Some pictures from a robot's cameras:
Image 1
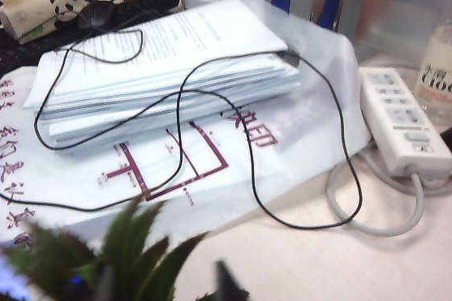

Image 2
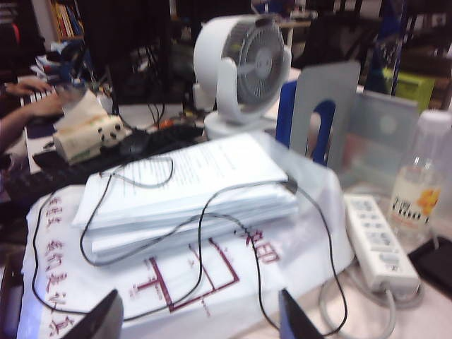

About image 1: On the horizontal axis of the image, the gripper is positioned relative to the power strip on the left.
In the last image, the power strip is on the right.
